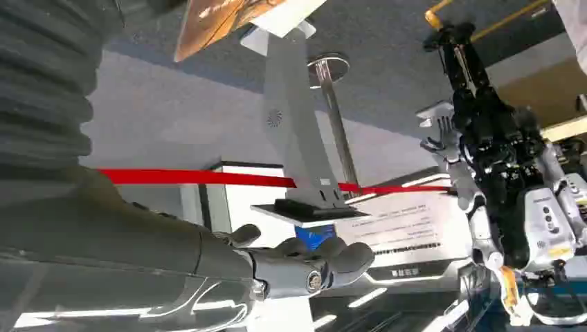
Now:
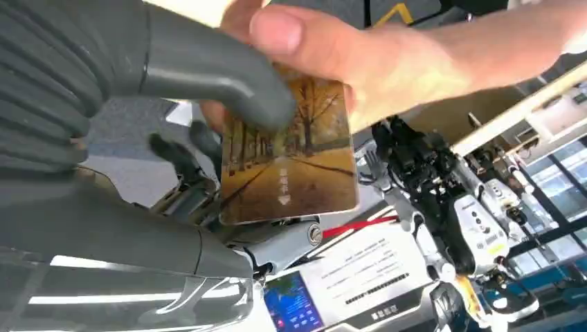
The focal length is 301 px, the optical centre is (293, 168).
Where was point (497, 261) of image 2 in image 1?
[555, 264]
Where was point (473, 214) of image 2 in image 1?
[545, 209]
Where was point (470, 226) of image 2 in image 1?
[536, 222]
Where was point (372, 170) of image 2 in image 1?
[443, 138]
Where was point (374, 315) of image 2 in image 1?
[394, 272]
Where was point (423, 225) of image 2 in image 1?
[482, 208]
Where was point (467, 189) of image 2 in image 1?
[546, 181]
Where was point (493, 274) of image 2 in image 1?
[544, 274]
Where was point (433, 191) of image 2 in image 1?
[504, 175]
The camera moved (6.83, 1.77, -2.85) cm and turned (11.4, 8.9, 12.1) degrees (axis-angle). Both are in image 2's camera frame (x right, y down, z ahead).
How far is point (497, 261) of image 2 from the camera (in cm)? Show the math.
Match in image 1: (555, 264)
Lens distortion: small
Corrected for the turn = (555, 264) rotated by (-11.4, -8.9, -12.1) degrees = (514, 267)
Shift in x = 514 − 497 = 17 px
Pixels from centre = 514 − 293 = 221 px
Depth = (focal length × move right − pixels from centre × move ahead) ÷ shift = (301 × 6.83 − 221 × (-2.85)) ÷ 17 = (2055.83 − (-629.85)) ÷ 17 = 2685.68 ÷ 17 = 158.0 cm
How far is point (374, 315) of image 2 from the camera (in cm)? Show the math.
Match in image 1: (394, 272)
Lens distortion: small
Corrected for the turn = (394, 272) rotated by (-11.4, -8.9, -12.1) degrees = (377, 317)
Shift in x = 377 − 374 = 3 px, too small to triangulate
Estimated depth ≈ 742.8 cm
